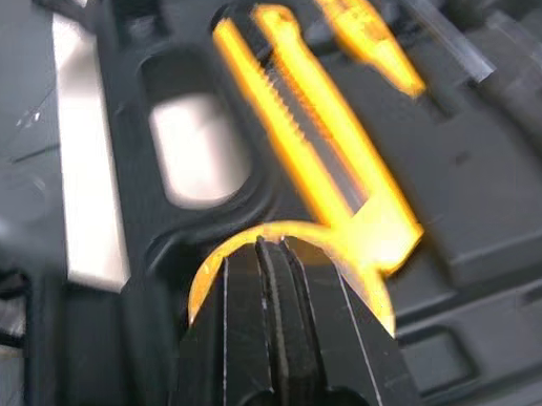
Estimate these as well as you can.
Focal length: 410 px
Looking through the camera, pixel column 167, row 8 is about 201 mm away.
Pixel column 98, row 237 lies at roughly 146 mm from the camera.
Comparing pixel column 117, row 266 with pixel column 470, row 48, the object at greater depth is pixel column 470, row 48.
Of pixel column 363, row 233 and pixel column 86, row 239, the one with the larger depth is pixel column 86, row 239.
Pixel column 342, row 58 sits 183 mm from the camera.
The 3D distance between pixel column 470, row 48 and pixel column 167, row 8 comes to 139 mm.
